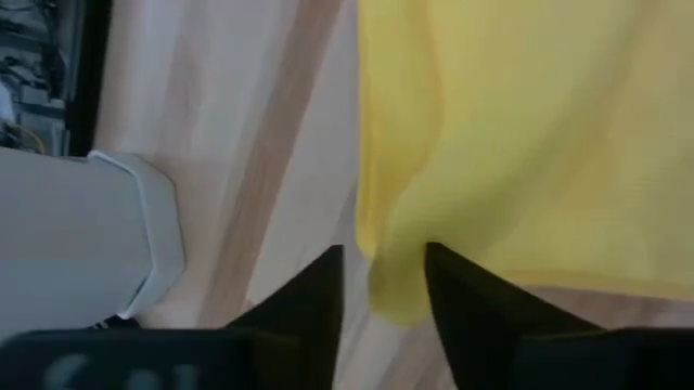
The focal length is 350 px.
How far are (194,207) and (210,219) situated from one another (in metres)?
0.02

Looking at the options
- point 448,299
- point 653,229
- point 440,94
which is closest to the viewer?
point 448,299

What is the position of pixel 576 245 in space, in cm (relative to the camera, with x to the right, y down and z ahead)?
(8.1, 1.7, 12.5)

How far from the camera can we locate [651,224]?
11.5 centimetres

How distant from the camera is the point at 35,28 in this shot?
305 millimetres

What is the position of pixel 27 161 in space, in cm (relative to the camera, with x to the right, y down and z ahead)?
(-18.7, -2.2, 20.1)

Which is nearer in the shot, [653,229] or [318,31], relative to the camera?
[653,229]

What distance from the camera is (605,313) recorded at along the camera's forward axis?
12.8 centimetres

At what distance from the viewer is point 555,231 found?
5.02 inches

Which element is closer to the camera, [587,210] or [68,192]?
[587,210]

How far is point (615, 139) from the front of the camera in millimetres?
119

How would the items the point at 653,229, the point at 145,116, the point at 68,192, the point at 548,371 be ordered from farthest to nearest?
the point at 145,116 → the point at 68,192 → the point at 653,229 → the point at 548,371

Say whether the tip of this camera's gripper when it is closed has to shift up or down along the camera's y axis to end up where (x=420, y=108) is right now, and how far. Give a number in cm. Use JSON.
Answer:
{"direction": "up", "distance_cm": 5.8}

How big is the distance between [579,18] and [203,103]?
214mm

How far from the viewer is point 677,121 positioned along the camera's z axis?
0.366ft

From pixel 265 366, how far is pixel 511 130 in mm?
122

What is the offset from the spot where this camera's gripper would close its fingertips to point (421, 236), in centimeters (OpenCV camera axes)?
(1.5, -0.6, 1.5)

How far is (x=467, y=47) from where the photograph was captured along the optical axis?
14.0 centimetres

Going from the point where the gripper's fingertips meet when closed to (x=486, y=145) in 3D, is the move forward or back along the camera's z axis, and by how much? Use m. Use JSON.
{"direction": "forward", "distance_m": 0.022}

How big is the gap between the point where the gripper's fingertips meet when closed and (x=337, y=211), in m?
0.08

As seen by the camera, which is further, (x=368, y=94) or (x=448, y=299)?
(x=368, y=94)

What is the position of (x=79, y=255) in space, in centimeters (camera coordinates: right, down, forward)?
(-16.1, 3.3, 20.7)

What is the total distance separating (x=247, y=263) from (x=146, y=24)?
0.652 feet

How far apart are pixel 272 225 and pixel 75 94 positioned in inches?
9.26

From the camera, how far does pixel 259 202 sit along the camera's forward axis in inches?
8.54

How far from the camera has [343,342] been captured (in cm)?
19.3

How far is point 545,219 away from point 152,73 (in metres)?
0.28
